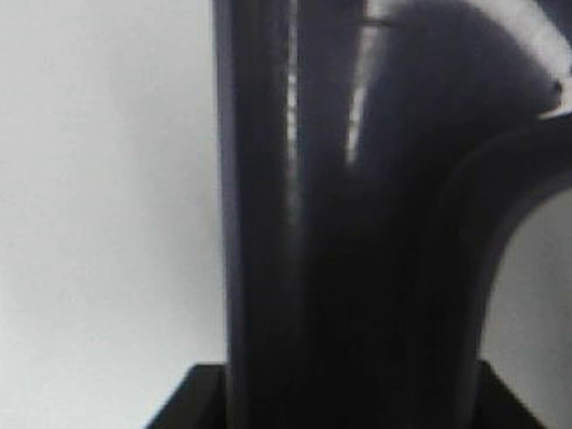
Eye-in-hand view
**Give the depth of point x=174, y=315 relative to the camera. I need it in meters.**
0.153 meters

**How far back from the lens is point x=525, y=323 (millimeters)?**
142 millimeters

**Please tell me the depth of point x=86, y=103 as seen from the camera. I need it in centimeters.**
14.3 centimeters

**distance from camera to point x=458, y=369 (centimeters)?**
11.0 centimeters

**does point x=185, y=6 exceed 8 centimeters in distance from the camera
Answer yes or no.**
Yes

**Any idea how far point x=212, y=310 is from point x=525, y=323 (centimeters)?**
5.4 centimeters

